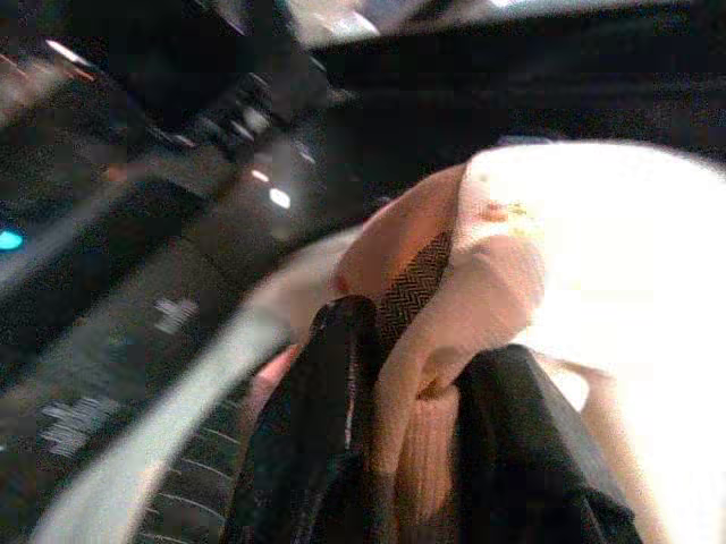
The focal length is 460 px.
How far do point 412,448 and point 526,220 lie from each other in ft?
0.141

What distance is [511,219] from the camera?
0.078m

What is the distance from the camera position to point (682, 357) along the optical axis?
0.296 feet

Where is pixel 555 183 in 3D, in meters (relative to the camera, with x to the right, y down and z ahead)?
(0.037, -0.017, 0.089)

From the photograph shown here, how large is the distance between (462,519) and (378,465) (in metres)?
0.015

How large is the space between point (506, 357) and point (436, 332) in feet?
0.042

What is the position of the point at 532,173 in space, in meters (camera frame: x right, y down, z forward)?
(0.032, -0.019, 0.089)

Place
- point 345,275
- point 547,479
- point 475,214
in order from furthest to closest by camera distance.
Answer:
point 345,275
point 475,214
point 547,479

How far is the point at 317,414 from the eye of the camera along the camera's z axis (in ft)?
0.206

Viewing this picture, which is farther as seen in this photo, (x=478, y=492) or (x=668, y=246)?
(x=668, y=246)

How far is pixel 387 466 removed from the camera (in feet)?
0.207

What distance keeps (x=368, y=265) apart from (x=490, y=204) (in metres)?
0.031

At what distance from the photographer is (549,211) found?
0.283 ft

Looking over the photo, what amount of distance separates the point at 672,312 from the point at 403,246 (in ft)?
0.182

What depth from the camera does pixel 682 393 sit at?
0.293 feet

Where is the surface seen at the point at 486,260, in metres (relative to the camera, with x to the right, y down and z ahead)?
(0.018, -0.002, 0.068)

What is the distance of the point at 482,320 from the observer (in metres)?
0.066

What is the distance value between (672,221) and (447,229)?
0.049 meters

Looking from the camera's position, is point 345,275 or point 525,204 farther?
point 345,275

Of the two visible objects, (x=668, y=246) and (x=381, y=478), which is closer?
(x=381, y=478)

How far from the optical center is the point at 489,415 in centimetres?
6.3

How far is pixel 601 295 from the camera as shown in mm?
90

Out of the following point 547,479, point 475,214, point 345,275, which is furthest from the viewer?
point 345,275
